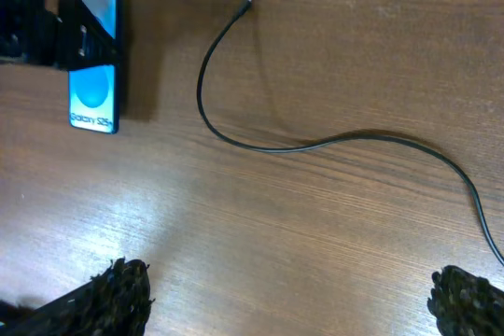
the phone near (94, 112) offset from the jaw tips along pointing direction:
28 centimetres
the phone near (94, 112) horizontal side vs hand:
Left
